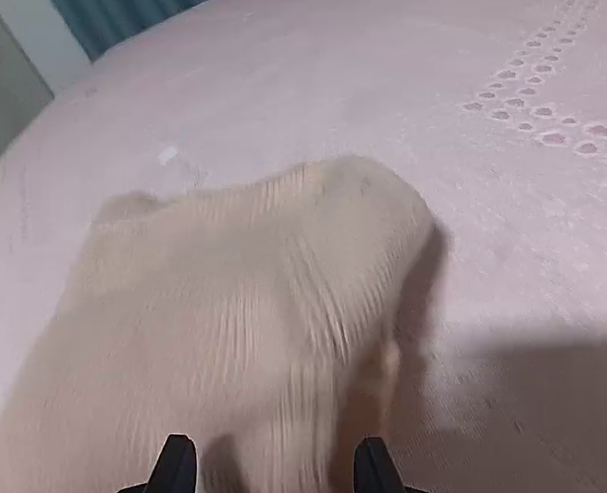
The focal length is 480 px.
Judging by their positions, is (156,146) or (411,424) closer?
(411,424)

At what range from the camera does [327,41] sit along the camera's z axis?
1.854 feet

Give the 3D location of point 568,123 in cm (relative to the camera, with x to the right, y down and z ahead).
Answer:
(17.8, -9.0, 28.4)

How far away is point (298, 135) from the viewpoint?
389mm

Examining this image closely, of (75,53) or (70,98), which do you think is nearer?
(70,98)

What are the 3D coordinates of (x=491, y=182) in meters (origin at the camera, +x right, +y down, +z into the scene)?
(0.109, -0.040, 0.265)

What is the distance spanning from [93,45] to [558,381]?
2.363m

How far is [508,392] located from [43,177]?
673 mm

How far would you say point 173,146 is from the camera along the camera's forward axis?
1.586 feet

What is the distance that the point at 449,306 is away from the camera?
0.680 feet

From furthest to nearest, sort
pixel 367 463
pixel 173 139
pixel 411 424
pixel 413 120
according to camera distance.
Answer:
pixel 173 139, pixel 413 120, pixel 411 424, pixel 367 463

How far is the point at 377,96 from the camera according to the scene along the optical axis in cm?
39.7

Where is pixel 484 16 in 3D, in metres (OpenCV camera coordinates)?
(0.205, -0.268, 0.476)

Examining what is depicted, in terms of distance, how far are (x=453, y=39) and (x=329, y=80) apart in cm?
13.6

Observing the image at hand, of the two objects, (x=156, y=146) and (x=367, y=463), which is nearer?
(x=367, y=463)

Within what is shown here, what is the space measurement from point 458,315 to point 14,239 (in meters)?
0.505

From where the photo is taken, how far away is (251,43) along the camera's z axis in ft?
2.249

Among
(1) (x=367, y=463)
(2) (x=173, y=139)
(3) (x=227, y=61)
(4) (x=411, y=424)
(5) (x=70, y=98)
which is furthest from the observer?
(5) (x=70, y=98)

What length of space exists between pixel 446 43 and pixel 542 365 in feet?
1.229

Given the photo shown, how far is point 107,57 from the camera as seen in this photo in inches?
52.59

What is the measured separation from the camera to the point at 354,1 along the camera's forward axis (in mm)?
691

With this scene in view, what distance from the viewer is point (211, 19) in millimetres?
1035

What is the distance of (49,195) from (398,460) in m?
0.550
